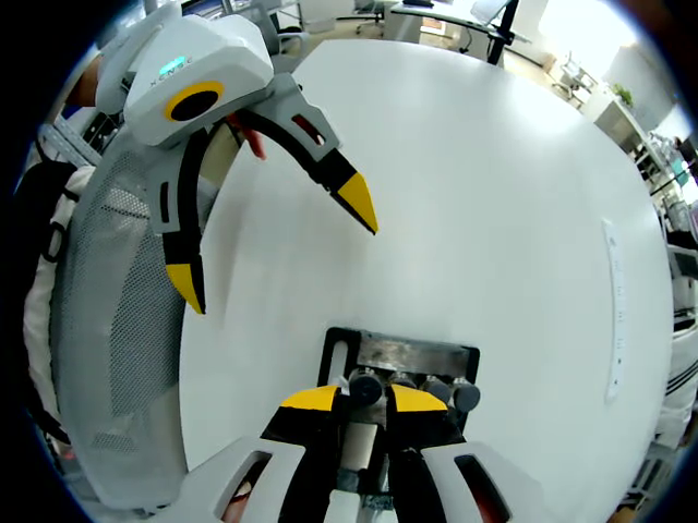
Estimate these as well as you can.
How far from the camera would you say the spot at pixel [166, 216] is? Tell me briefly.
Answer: Roughly 10.4 cm from the viewpoint.
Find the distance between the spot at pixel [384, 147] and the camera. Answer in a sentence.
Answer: It's about 23.8 cm away.
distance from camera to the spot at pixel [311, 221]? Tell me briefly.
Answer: Somewhere near 21.8 cm.
